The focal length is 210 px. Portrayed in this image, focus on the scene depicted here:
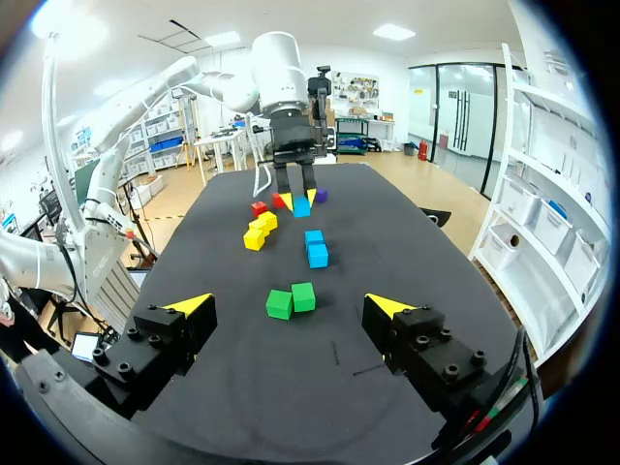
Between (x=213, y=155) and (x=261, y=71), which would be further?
(x=213, y=155)

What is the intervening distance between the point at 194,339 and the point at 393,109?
212.75 inches

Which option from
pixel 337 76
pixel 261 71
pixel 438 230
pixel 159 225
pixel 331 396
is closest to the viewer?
pixel 331 396

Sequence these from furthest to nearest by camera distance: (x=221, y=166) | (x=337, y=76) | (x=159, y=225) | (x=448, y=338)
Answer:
1. (x=337, y=76)
2. (x=221, y=166)
3. (x=159, y=225)
4. (x=448, y=338)

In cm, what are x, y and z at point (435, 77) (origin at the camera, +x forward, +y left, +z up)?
(275.8, -302.7, 321.5)

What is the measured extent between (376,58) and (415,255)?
5.139 m

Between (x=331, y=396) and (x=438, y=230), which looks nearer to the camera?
(x=331, y=396)

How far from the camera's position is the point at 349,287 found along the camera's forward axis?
12.40 inches

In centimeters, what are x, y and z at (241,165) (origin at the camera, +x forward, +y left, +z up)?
(311.0, 86.7, 95.8)

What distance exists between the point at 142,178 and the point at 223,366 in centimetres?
463.7

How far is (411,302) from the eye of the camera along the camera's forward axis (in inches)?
10.69

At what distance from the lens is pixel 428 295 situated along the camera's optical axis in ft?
0.908

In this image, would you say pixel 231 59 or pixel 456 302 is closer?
pixel 456 302

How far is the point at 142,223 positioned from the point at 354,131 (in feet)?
14.250

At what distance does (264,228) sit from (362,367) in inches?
12.77

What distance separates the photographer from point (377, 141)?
13.674 feet

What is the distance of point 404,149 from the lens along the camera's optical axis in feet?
13.686

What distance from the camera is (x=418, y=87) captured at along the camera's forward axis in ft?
11.114

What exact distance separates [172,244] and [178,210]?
6.966 feet

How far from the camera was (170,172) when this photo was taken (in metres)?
3.651

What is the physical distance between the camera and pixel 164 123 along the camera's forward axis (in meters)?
3.460

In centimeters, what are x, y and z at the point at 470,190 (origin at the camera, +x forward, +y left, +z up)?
(248.6, -294.3, 58.4)

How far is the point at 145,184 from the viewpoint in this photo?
2604mm
